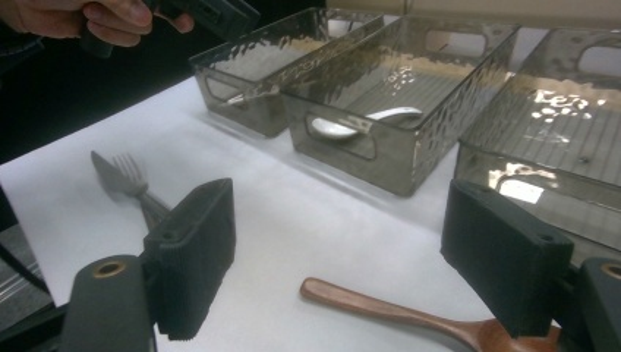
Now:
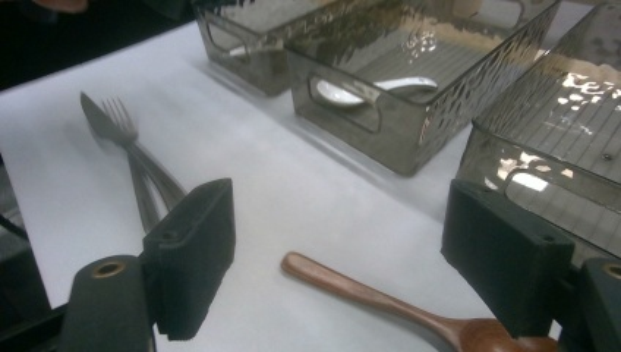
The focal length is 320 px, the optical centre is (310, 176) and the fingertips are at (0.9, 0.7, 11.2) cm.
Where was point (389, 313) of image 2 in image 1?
[408, 324]
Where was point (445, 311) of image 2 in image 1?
[461, 316]
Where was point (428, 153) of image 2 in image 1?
[422, 173]
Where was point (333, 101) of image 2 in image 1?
[329, 135]
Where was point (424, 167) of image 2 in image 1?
[420, 187]
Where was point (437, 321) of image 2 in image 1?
[454, 326]
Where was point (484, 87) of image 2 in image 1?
[464, 109]
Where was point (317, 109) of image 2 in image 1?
[315, 144]
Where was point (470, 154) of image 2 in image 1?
[461, 170]
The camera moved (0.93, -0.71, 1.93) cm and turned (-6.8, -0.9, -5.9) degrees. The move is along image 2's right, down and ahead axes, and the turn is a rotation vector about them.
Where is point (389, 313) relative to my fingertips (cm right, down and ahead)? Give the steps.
Same point in image 1: (408, 324)
Lens distortion: small
With the camera's turn undone = (408, 324) rotated by (6.8, 0.9, 5.9) degrees = (396, 290)
Parallax in y = 290 - 313 = -23 px
Pixels from centre = 290 - 176 = 114 px
Depth = (focal length * move down - pixels from centre * move ahead) / parallax = (320 * (-0.71) - 114 * 1.93) / (-23) = (-227.2 - 220.02) / (-23) = -447.22 / (-23) = 19.4 cm
Right of the camera = (x - centre x) * depth / focal length = (389 - 310) * 19.4 / 320 = 4.8 cm
Down from the camera = (y - centre y) * depth / focal length = (313 - 176) * 19.4 / 320 = 8.3 cm
From the fingertips = (right, down, depth) - fingertips = (4.8, 8.3, 19.4) - (0.9, 0.7, 11.2) = (3.9, 7.6, 8.2) cm
Is that point where the fingertips would close? no
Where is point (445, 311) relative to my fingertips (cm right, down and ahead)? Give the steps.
Same point in image 1: (461, 316)
Lens distortion: small
With the camera's turn undone = (461, 316) rotated by (6.8, 0.9, 5.9) degrees = (447, 288)
Parallax in y = 288 - 311 = -23 px
Pixels from centre = 288 - 176 = 112 px
Depth = (focal length * move down - pixels from centre * move ahead) / parallax = (320 * (-0.71) - 112 * 1.93) / (-23) = (-227.2 - 216.16) / (-23) = -443.36 / (-23) = 19.3 cm
Right of the camera ≈ 8.3 cm
Down from the camera ≈ 8.2 cm
From the fingertips = (right, down, depth) - fingertips = (8.3, 8.2, 19.3) - (0.9, 0.7, 11.2) = (7.4, 7.5, 8.1) cm
Is that point where the fingertips would close? no
